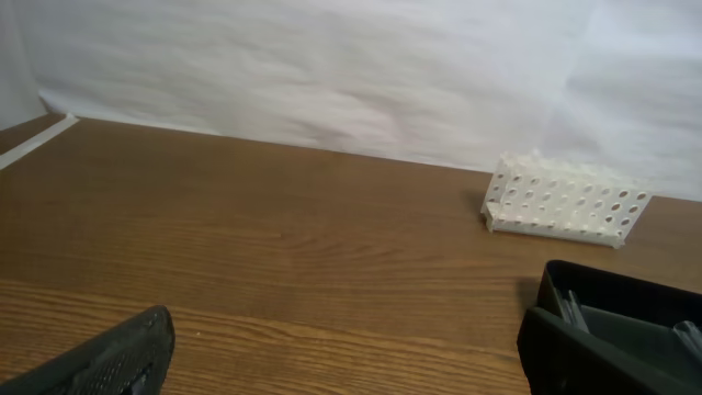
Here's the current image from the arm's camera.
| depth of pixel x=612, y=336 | 13.1 in |
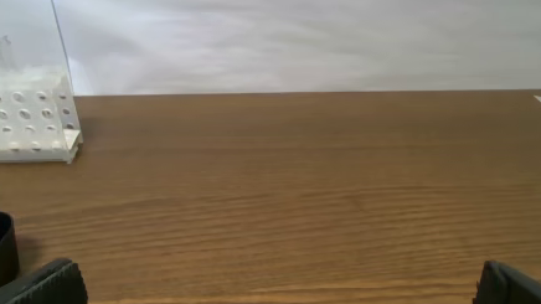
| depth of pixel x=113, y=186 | 16.4 in |
